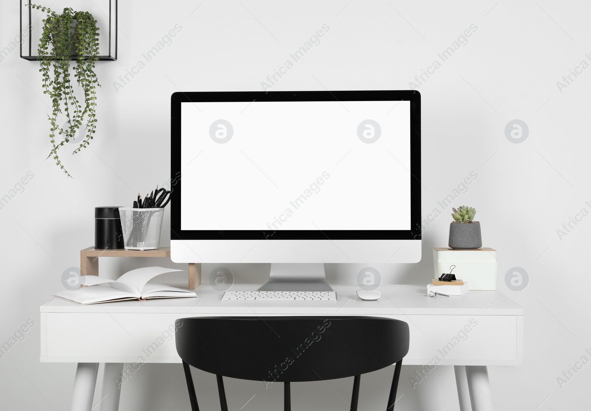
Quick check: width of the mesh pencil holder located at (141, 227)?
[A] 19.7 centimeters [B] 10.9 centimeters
B
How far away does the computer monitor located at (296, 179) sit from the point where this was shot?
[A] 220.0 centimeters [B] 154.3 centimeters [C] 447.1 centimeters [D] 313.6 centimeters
B
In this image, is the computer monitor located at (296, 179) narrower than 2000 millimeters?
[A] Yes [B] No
A
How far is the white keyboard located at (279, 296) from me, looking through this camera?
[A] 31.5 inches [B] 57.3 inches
B
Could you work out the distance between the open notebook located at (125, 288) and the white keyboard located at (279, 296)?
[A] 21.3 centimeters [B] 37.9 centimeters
B
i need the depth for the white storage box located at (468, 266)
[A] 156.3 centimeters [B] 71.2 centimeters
A
